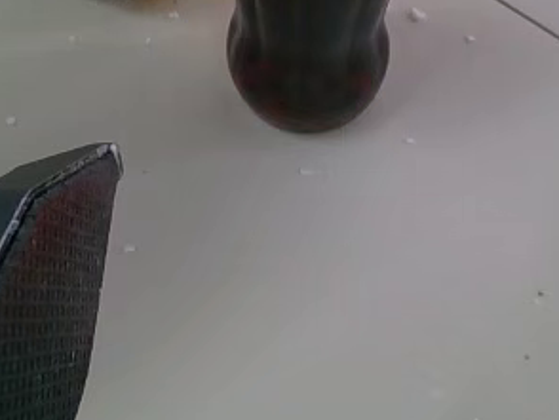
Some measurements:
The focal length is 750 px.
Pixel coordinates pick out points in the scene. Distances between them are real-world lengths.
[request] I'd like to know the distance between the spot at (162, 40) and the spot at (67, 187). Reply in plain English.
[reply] They're about 0.219 meters apart.
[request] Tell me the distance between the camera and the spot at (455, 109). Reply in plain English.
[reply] Close to 0.280 meters.
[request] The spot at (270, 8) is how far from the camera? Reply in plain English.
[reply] Depth: 0.217 meters.
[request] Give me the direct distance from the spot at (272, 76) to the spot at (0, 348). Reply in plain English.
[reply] Approximately 0.187 meters.
